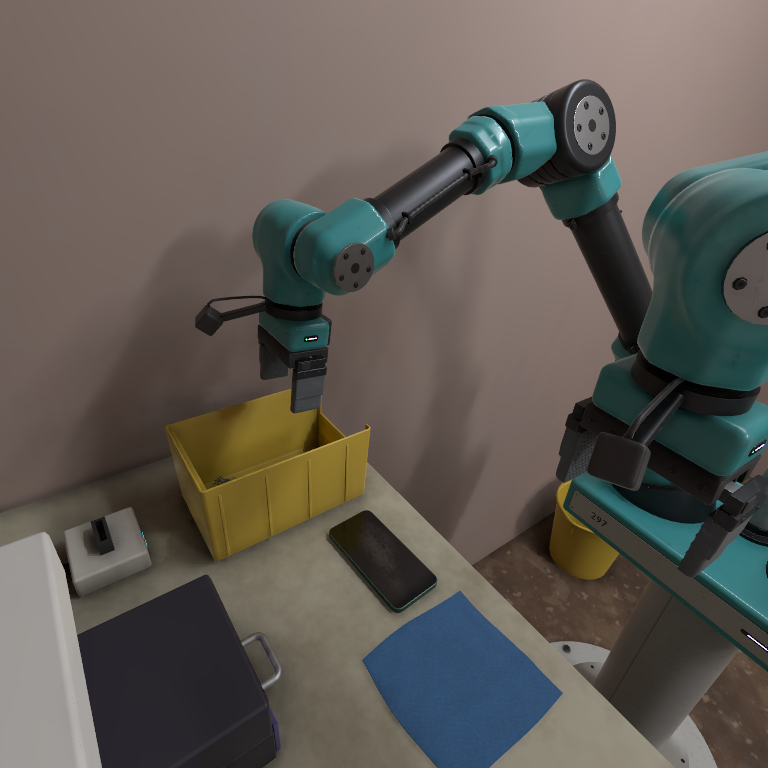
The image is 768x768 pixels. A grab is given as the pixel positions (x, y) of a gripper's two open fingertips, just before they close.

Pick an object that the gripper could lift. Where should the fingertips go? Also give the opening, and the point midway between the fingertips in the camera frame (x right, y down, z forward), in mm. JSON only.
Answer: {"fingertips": [[64, 565], [145, 532]], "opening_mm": 90, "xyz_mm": [-344, 204, 590]}

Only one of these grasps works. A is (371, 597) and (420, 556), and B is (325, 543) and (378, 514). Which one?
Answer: A

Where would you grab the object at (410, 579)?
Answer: [[352, 575], [406, 542]]

